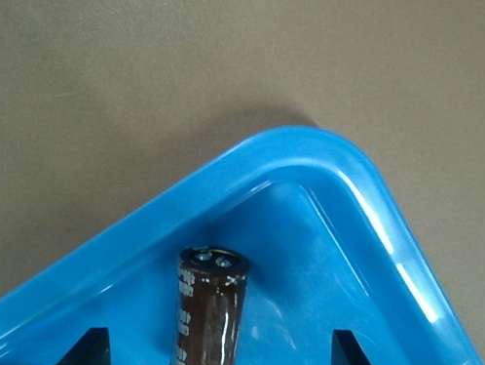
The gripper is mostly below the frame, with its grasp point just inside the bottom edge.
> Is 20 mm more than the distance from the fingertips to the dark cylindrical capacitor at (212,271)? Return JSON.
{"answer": false}
